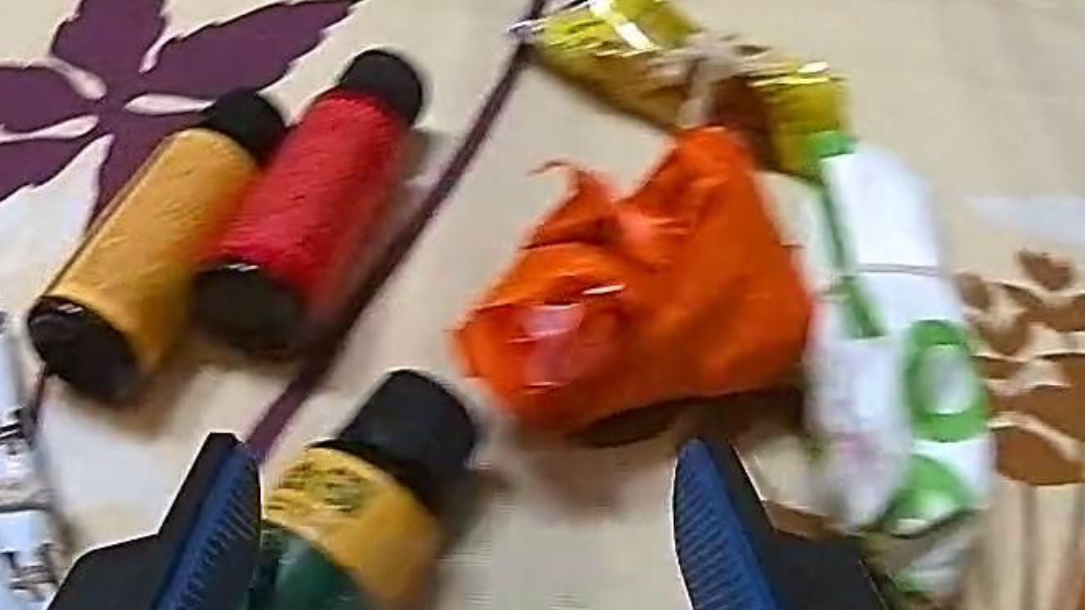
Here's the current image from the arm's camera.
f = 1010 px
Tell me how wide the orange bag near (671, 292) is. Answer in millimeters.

about 38 mm

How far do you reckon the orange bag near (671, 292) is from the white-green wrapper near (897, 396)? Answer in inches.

about 1.4 in

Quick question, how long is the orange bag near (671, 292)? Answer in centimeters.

about 5.3 cm

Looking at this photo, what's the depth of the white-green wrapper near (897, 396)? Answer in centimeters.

about 13.0 cm

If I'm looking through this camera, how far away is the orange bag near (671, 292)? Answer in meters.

about 0.147 m

